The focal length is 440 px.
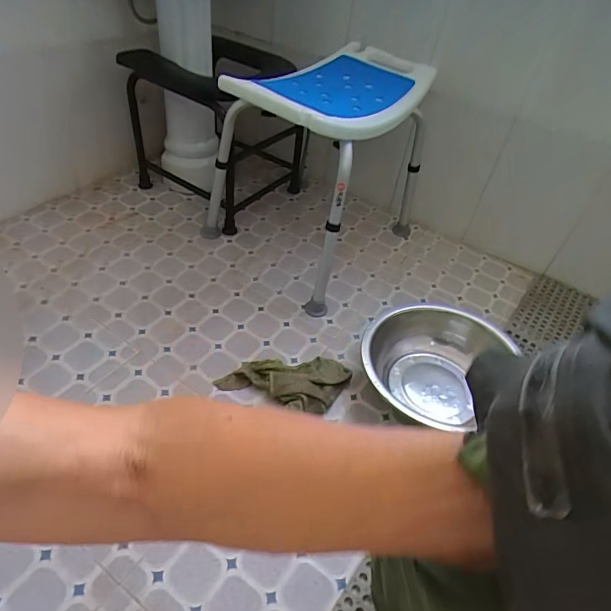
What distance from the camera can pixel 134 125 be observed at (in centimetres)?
144.0

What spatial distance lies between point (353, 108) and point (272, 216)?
48.5 centimetres

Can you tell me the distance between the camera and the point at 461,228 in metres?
1.406

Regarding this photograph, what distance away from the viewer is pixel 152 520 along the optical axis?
9.53 inches

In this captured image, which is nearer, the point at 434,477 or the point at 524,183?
the point at 434,477

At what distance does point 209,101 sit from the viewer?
3.624ft

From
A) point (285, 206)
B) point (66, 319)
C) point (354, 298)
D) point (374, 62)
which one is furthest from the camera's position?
point (285, 206)

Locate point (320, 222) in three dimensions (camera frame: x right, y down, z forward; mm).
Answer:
(46, -256, 1359)

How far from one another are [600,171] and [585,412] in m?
1.282

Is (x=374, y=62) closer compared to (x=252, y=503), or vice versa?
(x=252, y=503)

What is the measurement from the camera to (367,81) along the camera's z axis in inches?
45.20

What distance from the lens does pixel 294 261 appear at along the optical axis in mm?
1228

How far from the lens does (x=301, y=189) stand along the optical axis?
59.67 inches

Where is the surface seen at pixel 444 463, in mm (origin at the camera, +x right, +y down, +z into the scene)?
(66, 75, 208)

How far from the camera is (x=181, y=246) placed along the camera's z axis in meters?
1.211

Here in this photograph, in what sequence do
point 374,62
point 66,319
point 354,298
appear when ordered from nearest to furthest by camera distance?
1. point 66,319
2. point 354,298
3. point 374,62

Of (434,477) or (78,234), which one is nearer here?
(434,477)

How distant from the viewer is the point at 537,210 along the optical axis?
4.180 ft

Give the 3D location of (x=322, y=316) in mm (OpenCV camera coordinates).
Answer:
(40, 27, 1071)

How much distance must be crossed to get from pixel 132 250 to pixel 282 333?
1.584 feet

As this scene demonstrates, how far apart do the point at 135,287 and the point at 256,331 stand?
328mm

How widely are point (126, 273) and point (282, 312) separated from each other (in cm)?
41.2

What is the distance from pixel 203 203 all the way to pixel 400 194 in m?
0.625
